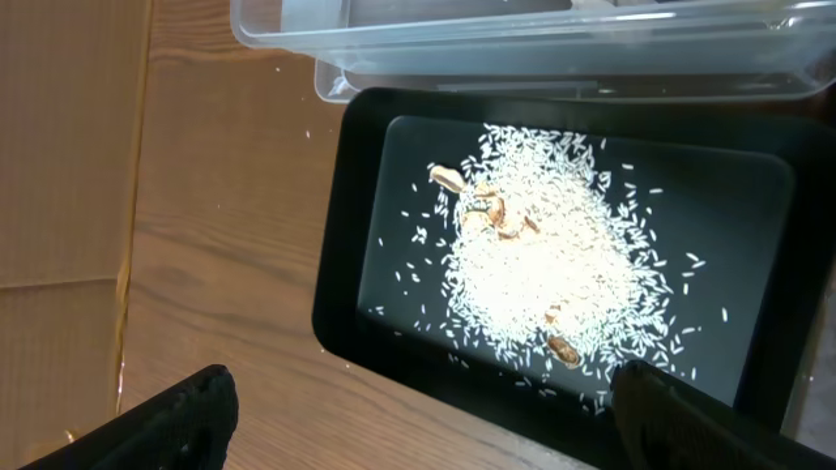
Is the black tray seen at <745, 167> less than 31 cm away from the gripper tips or not? Reply YES or NO. Answer: YES
